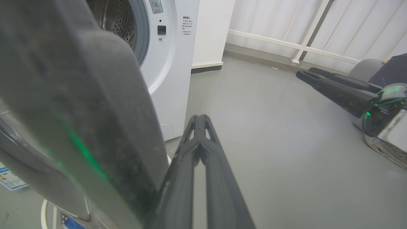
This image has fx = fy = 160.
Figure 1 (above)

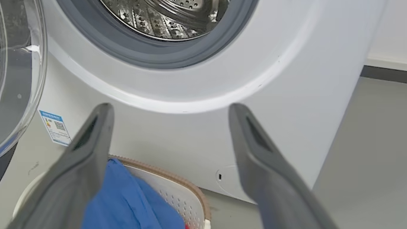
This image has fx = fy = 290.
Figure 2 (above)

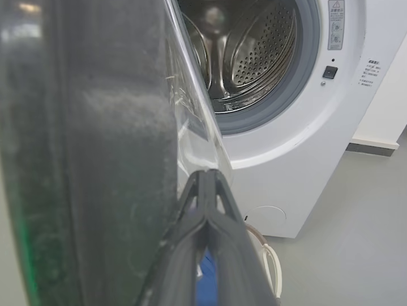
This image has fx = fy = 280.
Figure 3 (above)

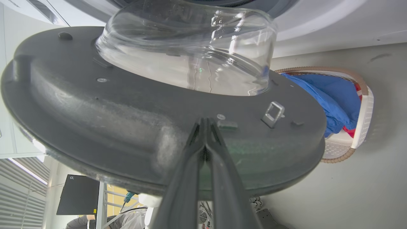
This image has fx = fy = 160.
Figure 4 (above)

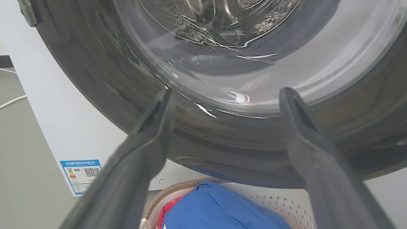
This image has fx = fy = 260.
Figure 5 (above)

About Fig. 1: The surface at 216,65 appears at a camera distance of 133.3 cm.
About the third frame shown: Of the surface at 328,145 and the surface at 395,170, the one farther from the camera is the surface at 395,170.
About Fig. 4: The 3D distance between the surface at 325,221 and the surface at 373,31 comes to 59.0 cm.
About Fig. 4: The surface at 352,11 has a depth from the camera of 23.2 cm.
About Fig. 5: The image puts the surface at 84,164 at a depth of 53.1 cm.
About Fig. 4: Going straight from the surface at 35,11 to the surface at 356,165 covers 93.1 cm.
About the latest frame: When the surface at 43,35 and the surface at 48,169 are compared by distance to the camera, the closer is the surface at 43,35.
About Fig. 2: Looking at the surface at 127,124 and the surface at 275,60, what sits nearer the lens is the surface at 275,60.
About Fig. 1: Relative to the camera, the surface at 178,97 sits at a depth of 57.6 cm.
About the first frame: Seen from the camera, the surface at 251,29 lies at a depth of 163.7 cm.
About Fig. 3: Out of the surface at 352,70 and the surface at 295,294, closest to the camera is the surface at 352,70.
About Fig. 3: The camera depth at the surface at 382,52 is 47.4 cm.
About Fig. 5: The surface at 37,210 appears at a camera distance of 61.5 cm.
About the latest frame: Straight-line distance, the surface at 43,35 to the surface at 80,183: 34.7 cm.
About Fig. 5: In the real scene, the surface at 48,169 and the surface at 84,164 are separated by 23.0 cm, point to point.
